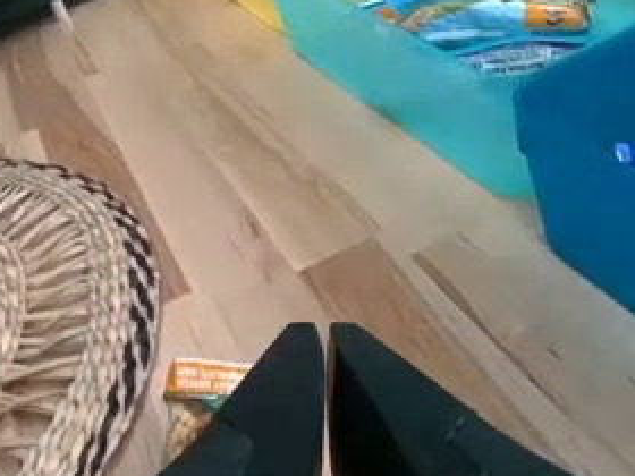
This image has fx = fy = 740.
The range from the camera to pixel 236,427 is 7 cm.
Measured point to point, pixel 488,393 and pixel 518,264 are 7 cm apart.
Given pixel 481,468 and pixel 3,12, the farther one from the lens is pixel 3,12.
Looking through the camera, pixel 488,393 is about 26 cm away.
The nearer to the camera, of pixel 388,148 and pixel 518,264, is pixel 518,264.
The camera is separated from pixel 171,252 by 35 cm.
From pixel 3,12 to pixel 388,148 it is 45 cm.
